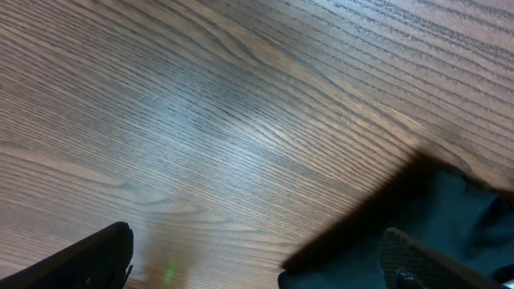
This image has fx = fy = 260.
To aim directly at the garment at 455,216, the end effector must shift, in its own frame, down.
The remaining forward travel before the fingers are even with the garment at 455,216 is 97 millimeters.
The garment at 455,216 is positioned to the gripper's right.
